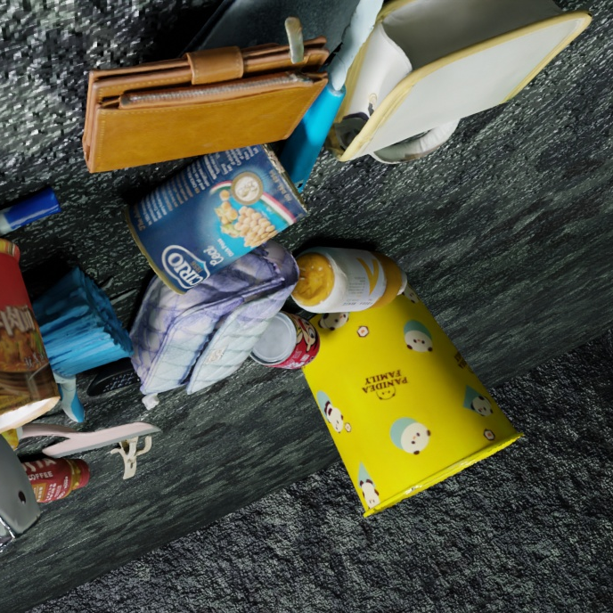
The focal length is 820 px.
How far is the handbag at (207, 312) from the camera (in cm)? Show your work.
Edges: (130, 333), (298, 280)
Real size: about 17.0 cm
Size in the image = sqrt((298 - 130)^2 + (333 - 280)^2) = 176 px
Distance from the camera = focal length * real size / size in the image = 820 * 17.0 / 176 = 79.2 cm
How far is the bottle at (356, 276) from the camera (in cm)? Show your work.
Edges: (298, 280), (406, 280)
Real size: about 11.8 cm
Size in the image = 406 - 298 = 108 px
Distance from the camera = focal length * real size / size in the image = 820 * 11.8 / 108 = 89.6 cm
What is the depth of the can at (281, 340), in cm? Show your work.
Edges: (298, 315), (266, 366)
Real size: about 7.2 cm
Size in the image = sqrt((298 - 266)^2 + (366 - 315)^2) = 60 px
Distance from the camera = focal length * real size / size in the image = 820 * 7.2 / 60 = 98.4 cm
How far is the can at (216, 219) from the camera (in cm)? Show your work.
Edges: (144, 255), (284, 169)
Real size: about 11.6 cm
Size in the image = sqrt((284 - 144)^2 + (255 - 169)^2) = 164 px
Distance from the camera = focal length * real size / size in the image = 820 * 11.6 / 164 = 58.0 cm
